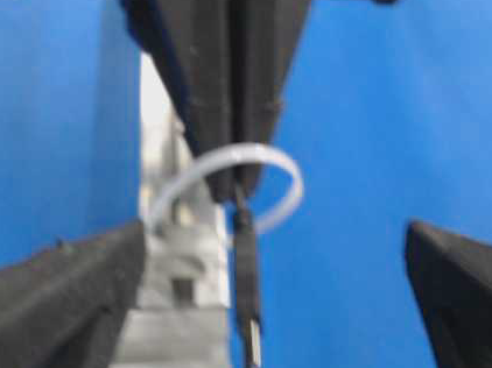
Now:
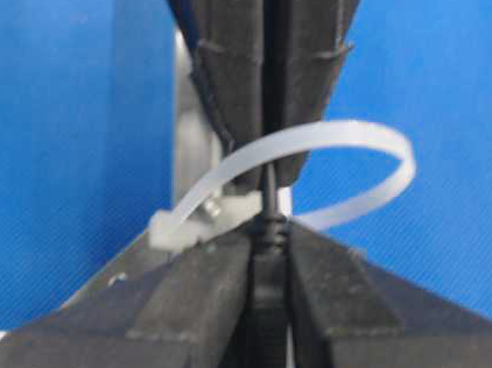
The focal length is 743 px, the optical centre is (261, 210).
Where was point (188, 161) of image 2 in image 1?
[154, 195]
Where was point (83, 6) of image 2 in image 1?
[69, 101]
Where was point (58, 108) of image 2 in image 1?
[51, 174]
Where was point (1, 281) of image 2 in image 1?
hidden
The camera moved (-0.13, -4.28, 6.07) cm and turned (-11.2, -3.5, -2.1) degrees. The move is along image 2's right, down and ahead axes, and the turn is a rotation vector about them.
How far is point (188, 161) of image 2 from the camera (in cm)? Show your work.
Same point in image 1: (154, 195)
Lens distortion: small
Without the rotation = (154, 195) rotated by (11.2, 3.5, 2.1) degrees = (201, 45)
Shift in y = 45 - 161 = -116 px
Pixels from centre = 45 - 210 = -165 px
Depth = (focal length * move down - pixels from centre * move ahead) / shift = (743 * (-4.28) - (-165) * 6.07) / (-116) = (-3180.04 - (-1001.55)) / (-116) = -2178.49 / (-116) = 18.8 cm
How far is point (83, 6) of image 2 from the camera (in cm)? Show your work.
Same point in image 1: (69, 101)
Lens distortion: small
Without the rotation = (69, 101) rotated by (11.2, 3.5, 2.1) degrees = (115, -58)
Shift in y = -58 - 6 = -64 px
Pixels from centre = -58 - 210 = -268 px
Depth = (focal length * move down - pixels from centre * move ahead) / shift = (743 * (-4.28) - (-268) * 6.07) / (-64) = (-3180.04 - (-1626.76)) / (-64) = -1553.28 / (-64) = 24.3 cm
